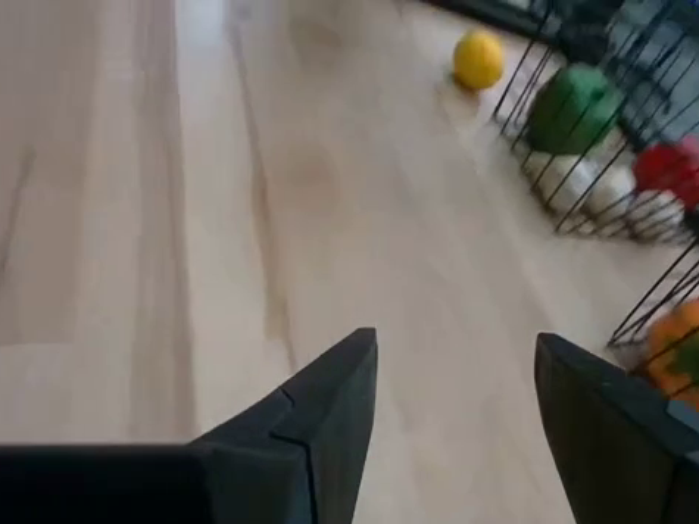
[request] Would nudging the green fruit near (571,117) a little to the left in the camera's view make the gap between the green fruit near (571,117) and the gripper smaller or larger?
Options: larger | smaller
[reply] smaller
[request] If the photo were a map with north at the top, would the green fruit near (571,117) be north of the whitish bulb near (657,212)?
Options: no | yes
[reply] yes
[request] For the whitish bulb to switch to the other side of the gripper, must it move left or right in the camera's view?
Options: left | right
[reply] left
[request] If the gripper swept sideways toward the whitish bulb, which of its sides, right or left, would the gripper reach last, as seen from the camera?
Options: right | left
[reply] right
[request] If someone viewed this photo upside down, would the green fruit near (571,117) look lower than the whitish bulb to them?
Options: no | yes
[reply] yes
